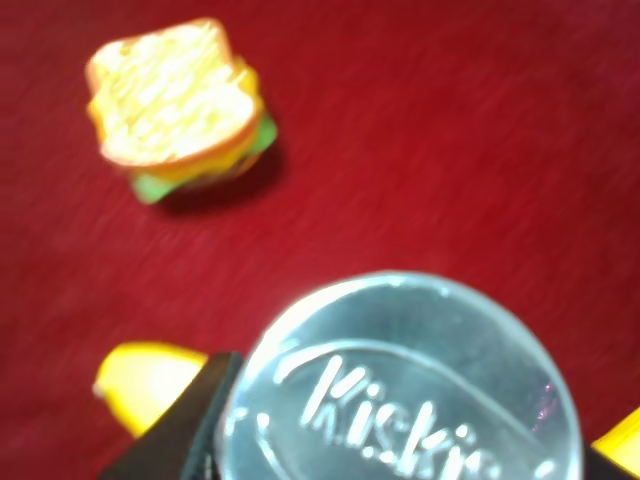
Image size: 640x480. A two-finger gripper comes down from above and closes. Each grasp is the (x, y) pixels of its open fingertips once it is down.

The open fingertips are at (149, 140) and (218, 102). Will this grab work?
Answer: No

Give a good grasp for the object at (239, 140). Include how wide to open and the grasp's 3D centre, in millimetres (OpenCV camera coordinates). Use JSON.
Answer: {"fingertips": [[84, 164], [283, 82]], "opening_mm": 79, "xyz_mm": [-49, -45, 224]}

